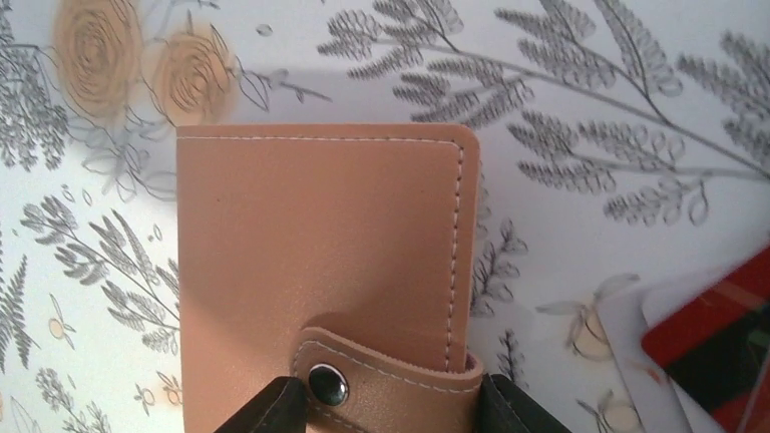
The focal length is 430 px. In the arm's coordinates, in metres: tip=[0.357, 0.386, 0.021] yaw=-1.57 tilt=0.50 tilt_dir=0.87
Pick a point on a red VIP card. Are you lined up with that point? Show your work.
Red VIP card: at (708, 343)
Where the gripper would land: (395, 397)
Offset right in the picture ≈ 0.059 m
Offset up in the picture ≈ 0.017 m
Picture right, in the arm's axes = (cos(yaw), sin(yaw)) = (cos(-1.57), sin(-1.57)) = (0.001, -1.000)
Picture up, in the arm's axes = (-sin(yaw), cos(yaw)) = (1.000, 0.001)
Move = offset right × picture right + offset up × picture up = 0.059 × (0.001, -1.000) + 0.017 × (1.000, 0.001) = (0.017, -0.059) m
Target = tip + move = (0.357, 0.386) + (0.017, -0.059) = (0.374, 0.327) m
Length of the move = √(0.017² + (-0.059)²) = 0.061 m
Lined up (within 0.02 m)? 0.061 ≥ 0.02, so no
